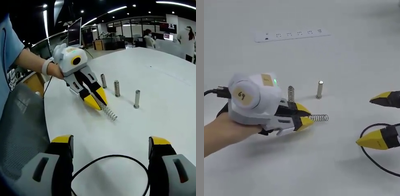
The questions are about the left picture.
> Let me know the depth of pixel 82,160. In millimetres, please.
156 millimetres
> How far does pixel 92,167 lie from the point of view of this shot? In millimetres, please.
140 millimetres
> Which one's nearer, pixel 127,34 or pixel 45,67?
Pixel 45,67
> whats closer to the camera pixel 96,130 or pixel 112,54
Pixel 96,130
> So how far away from us is pixel 90,56 in this picture? In millimetres, please.
3787 millimetres
> Can you measure pixel 127,34 to pixel 82,160? In millimetres, please.
6049 millimetres
